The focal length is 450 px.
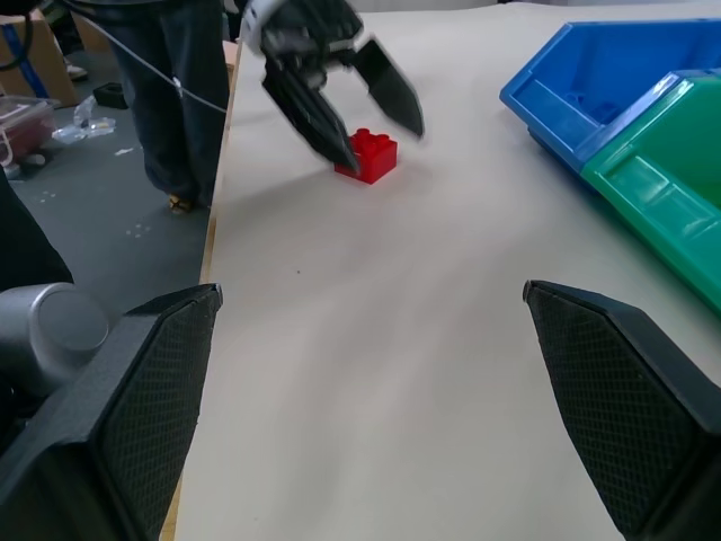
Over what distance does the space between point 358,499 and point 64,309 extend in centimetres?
33.8

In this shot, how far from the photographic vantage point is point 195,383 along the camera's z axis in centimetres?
8.5

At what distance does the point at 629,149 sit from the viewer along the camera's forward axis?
0.759 feet

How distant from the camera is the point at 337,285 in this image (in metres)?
0.221

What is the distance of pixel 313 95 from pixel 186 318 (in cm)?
20.8

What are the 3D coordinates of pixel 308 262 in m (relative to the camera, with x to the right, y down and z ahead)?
(-0.024, -0.004, 0.234)

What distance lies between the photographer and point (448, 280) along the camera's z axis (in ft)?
0.731

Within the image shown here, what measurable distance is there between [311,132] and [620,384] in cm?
23.3

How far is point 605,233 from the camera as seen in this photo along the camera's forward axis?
0.810 ft

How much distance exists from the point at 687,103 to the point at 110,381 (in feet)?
0.907

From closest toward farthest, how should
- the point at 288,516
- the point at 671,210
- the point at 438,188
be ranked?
1. the point at 288,516
2. the point at 671,210
3. the point at 438,188

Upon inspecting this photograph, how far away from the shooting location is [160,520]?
6.9 centimetres

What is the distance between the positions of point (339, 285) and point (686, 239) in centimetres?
15.8

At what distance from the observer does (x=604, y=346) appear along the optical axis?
0.073 meters

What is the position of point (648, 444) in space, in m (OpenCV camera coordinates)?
(0.042, 0.025, 0.063)

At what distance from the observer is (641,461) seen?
0.211ft

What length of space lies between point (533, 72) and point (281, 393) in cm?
28.6

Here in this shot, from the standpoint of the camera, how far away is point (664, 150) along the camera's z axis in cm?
23.8

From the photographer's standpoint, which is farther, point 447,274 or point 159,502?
point 447,274

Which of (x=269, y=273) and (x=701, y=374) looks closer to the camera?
(x=701, y=374)

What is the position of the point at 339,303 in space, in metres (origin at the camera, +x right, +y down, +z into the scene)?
(-0.007, 0.016, 0.212)

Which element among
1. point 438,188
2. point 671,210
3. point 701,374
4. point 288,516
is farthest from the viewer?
point 438,188

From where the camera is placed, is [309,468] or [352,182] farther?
[352,182]
